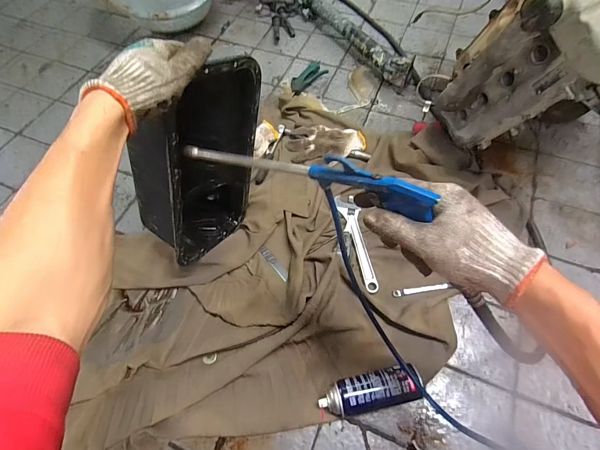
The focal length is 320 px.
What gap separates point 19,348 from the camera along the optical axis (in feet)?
0.68

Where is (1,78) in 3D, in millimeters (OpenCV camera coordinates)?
(-932, -459, 985)

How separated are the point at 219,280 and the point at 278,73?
67.5 centimetres

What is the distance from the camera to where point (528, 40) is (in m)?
0.51

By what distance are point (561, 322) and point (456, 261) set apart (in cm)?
8.9

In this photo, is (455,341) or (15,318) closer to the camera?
(15,318)

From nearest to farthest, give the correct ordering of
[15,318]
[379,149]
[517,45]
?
[15,318], [517,45], [379,149]

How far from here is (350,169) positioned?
30.7 centimetres

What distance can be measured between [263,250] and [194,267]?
156mm

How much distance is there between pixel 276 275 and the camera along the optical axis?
70.4 cm

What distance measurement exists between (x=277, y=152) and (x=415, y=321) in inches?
20.76

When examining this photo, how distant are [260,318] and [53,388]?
0.46 m

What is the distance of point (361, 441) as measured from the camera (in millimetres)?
551

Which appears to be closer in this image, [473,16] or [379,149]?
[379,149]

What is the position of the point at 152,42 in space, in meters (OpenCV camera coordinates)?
(-0.169, -0.210, 0.361)

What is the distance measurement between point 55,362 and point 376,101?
0.93 m

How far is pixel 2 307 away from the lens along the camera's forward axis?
0.723 feet

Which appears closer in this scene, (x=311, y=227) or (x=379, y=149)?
(x=311, y=227)

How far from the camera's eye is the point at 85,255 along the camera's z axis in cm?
26.7

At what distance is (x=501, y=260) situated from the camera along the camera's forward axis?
268 mm

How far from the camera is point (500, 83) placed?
60.4 centimetres

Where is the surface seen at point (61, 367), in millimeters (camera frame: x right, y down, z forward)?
(-165, 98, 217)

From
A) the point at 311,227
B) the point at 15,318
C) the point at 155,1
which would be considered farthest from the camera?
the point at 155,1
